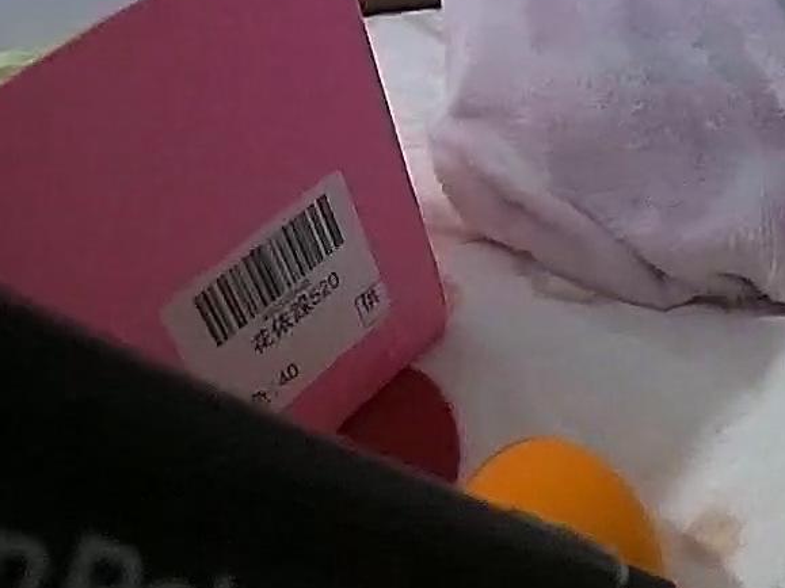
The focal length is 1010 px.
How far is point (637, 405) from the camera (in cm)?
22.2
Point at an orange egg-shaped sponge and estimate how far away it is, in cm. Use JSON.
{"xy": [549, 481], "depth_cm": 16.9}
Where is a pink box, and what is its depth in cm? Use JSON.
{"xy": [195, 180], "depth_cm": 17.7}
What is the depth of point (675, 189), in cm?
22.5
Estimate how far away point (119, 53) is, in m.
0.16
